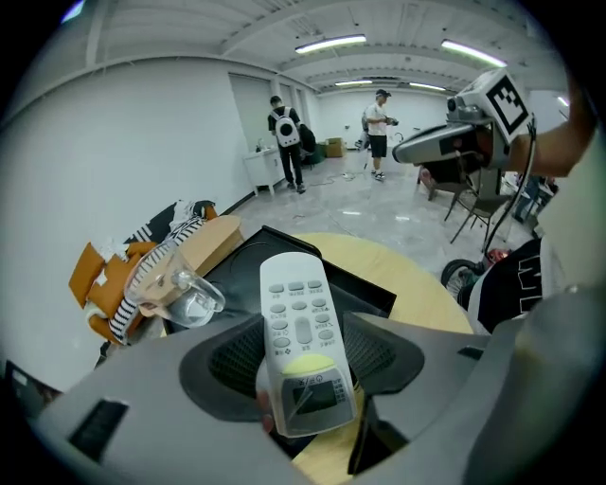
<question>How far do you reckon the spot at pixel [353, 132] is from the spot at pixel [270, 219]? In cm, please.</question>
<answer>560 cm</answer>
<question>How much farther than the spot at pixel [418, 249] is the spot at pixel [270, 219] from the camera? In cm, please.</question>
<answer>81 cm</answer>
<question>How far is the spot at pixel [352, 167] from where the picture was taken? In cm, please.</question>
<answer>338 cm</answer>
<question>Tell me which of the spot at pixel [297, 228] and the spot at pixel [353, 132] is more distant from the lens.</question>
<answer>the spot at pixel [353, 132]</answer>
